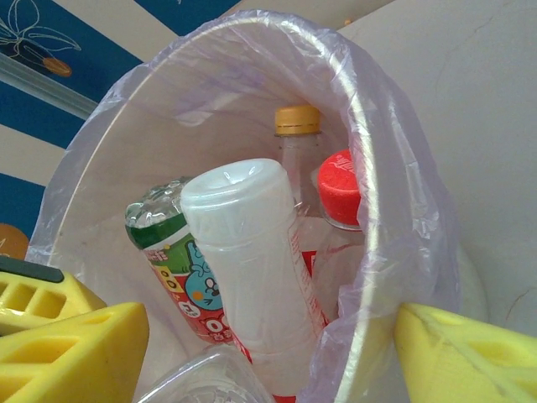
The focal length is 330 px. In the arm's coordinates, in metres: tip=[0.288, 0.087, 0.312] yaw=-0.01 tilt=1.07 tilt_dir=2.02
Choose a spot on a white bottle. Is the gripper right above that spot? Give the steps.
White bottle: pixel (252, 252)
Where the gripper would land: (476, 345)
Error right in the picture ≈ -0.037 m
Error up in the picture ≈ 0.034 m
Picture right, in the arm's axes = (cos(yaw), sin(yaw)) = (cos(-0.01), sin(-0.01)) = (1.000, -0.010)
Picture up, in the arm's axes = (-sin(yaw), cos(yaw)) = (0.010, 1.000)
Move = error right × picture right + error up × picture up = -0.037 × (1.000, -0.010) + 0.034 × (0.010, 1.000) = (-0.037, 0.034) m
New position = tip + move = (0.288, 0.087) + (-0.037, 0.034) = (0.251, 0.121) m
Distance to move = √((-0.037)² + 0.034²) = 0.050 m
Lined up (within 0.02 m)? 0.050 ≥ 0.02, so no
